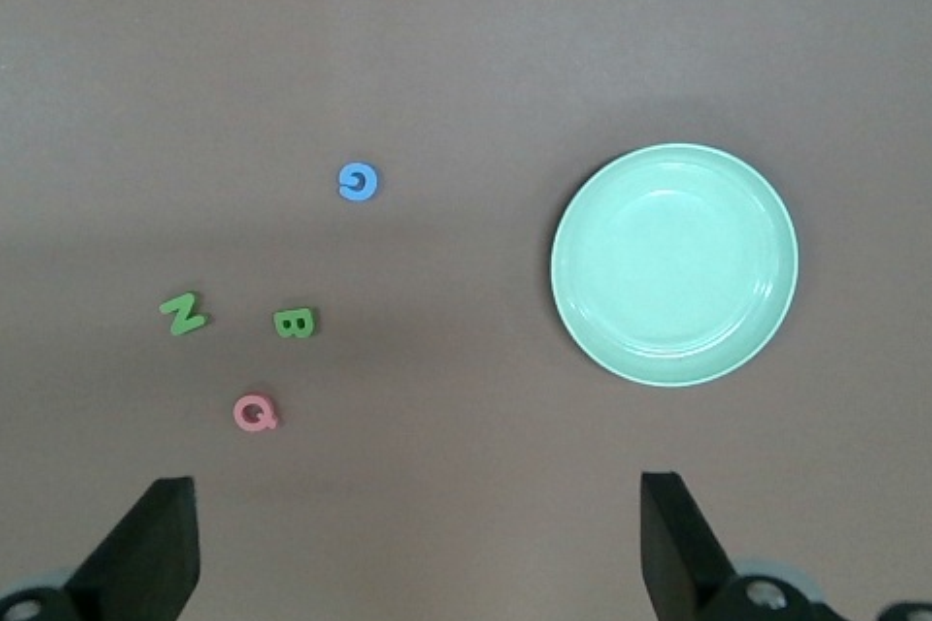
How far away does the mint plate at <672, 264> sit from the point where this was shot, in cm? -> It's about 62 centimeters away.
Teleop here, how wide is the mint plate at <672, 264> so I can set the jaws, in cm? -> About 20 centimeters.
